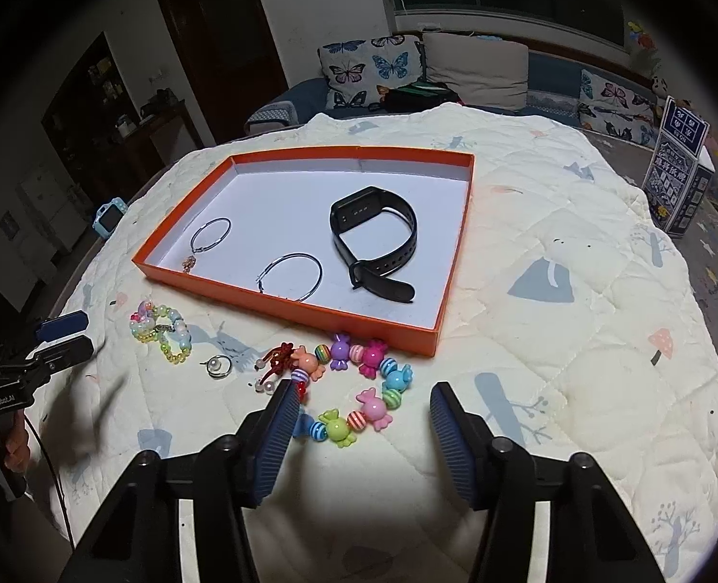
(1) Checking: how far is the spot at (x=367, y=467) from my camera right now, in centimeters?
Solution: 12.2cm
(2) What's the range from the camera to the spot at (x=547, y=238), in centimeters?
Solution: 18.6cm
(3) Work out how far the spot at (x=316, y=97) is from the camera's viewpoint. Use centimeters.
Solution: 142.6cm
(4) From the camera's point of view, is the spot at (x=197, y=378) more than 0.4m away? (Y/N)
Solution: N
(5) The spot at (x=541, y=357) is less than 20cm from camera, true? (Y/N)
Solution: Y
